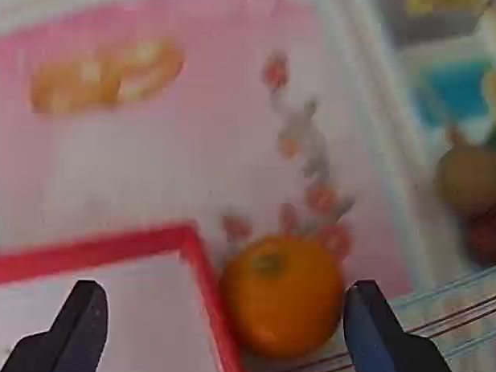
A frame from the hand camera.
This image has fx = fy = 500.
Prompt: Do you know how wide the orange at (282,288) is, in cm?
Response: 3.0

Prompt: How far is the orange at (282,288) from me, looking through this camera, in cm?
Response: 11.6

